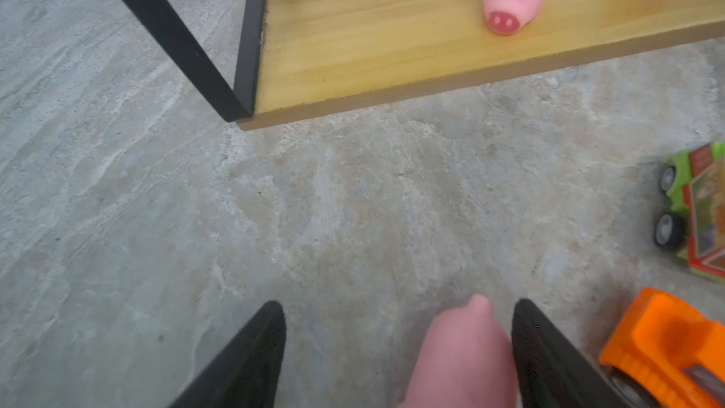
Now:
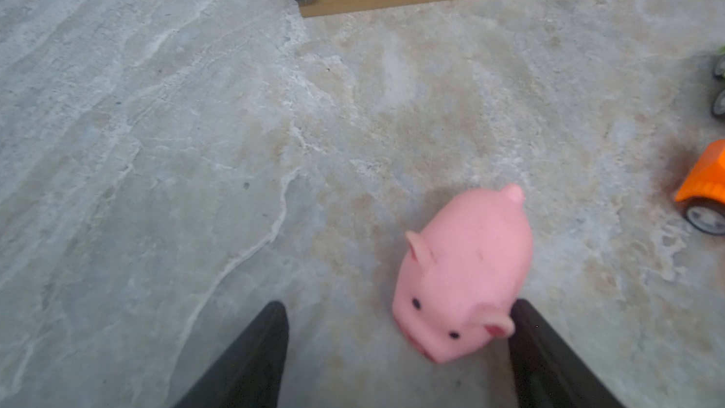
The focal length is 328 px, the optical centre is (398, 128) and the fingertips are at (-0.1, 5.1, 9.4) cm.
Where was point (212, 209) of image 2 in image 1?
[124, 369]
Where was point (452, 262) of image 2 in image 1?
out of view
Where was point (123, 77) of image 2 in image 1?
[67, 208]
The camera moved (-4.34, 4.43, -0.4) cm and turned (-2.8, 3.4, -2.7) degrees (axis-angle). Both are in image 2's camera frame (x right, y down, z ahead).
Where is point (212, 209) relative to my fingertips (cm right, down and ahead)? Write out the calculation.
Same point in image 1: (124, 369)
Lens distortion: small
With the camera's turn undone = (124, 369) rotated by (2.8, -3.4, 2.7) degrees = (88, 343)
Disparity in y = 343 − 209 = 134 px
Pixels from centre = 343 − 128 = 215 px
Depth = (focal length × move down − pixels from centre × move ahead) ÷ disparity = (328 × 4.43 − 215 × (-0.4)) ÷ 134 = (1453.04 − (-86)) ÷ 134 = 1539.04 ÷ 134 = 11.5 cm
Right of the camera = (x − centre x) × depth ÷ focal length = (212 − 398) × 11.5 ÷ 328 = -6.5 cm
Down from the camera = (y − centre y) × depth ÷ focal length = (209 − 128) × 11.5 ÷ 328 = 2.8 cm
Offset = (right, down, depth) − fingertips = (-6.5, 2.8, 11.5) − (-0.1, 5.1, 9.4) = (-6.4, -2.3, 2.1) cm
Would the fingertips close on that exact spot? no
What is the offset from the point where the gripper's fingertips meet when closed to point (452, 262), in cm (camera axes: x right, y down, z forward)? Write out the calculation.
Same point in image 1: out of view, so can't triangulate
Depth ≈ 8.7 cm
Right of the camera ≈ 1.4 cm
Down from the camera ≈ 3.3 cm
Offset = (right, down, depth) − fingertips = (1.4, 3.3, 8.7) − (-0.1, 5.1, 9.4) = (1.5, -1.8, -0.7) cm
Would the fingertips close on that exact spot? no
